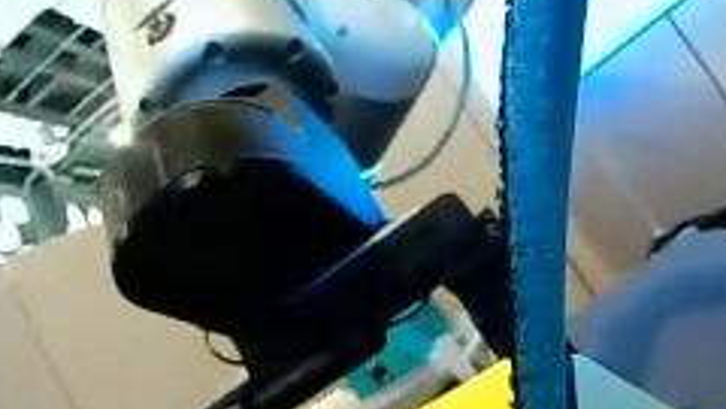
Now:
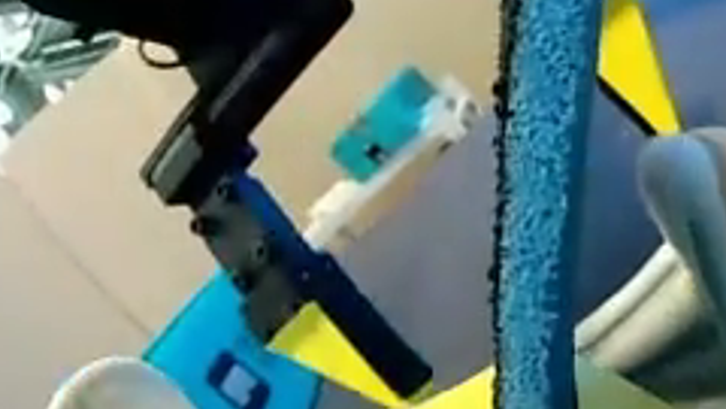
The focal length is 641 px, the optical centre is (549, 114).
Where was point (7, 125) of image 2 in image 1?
[22, 227]
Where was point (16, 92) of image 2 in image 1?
[39, 199]
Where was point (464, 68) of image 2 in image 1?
hidden
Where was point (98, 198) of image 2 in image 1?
[96, 334]
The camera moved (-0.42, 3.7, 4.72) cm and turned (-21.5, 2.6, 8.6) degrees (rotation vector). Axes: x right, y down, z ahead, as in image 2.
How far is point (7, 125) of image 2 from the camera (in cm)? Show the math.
Same point in image 1: (22, 227)
Lens distortion: too large to triangulate
Depth by eye ≈ 488.9 cm
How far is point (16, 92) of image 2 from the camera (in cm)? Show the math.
Same point in image 1: (39, 199)
Lens distortion: too large to triangulate
Depth by eye ≈ 502.2 cm
